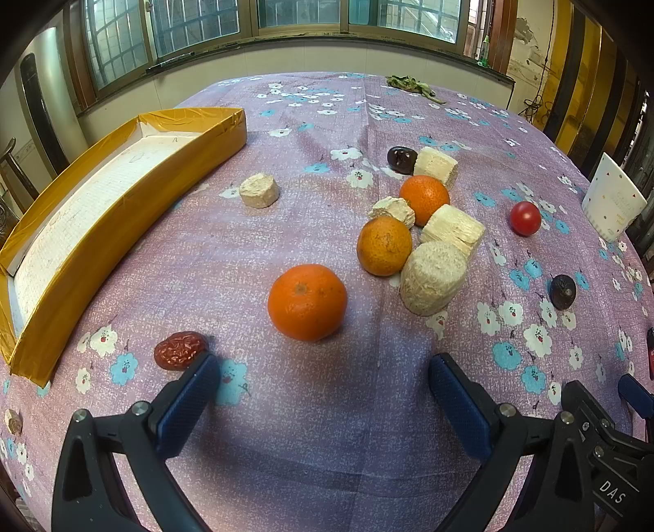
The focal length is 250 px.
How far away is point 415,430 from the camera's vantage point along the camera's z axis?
0.301ft

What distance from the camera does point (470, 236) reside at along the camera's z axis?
11.4 centimetres

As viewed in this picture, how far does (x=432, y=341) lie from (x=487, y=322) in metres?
0.039

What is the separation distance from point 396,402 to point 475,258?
0.105m

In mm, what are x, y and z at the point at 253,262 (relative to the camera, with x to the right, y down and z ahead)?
(-40, -11, 142)

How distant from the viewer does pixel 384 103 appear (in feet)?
1.042

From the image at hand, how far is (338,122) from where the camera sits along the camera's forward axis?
0.845 ft

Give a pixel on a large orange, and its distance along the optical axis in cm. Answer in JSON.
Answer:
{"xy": [307, 302], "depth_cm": 10.0}

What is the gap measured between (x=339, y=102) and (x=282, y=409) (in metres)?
0.399

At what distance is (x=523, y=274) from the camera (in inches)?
5.51

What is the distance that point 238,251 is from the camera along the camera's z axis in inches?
5.82

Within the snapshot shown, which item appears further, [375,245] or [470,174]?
[470,174]

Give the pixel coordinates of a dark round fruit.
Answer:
(562, 291)

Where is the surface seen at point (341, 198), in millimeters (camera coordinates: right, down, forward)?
(14, -59, 172)

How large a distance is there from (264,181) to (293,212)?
3.3cm

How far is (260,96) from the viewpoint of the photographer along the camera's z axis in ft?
1.126

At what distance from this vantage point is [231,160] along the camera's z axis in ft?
0.700

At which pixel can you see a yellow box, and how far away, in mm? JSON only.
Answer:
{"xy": [122, 213], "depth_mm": 129}

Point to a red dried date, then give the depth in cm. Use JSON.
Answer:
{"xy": [179, 350], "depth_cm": 10.1}

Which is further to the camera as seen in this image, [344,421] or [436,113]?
[436,113]

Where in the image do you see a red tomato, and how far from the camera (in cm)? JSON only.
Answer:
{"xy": [525, 218], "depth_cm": 14.7}

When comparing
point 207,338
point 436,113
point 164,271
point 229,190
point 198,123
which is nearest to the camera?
point 207,338
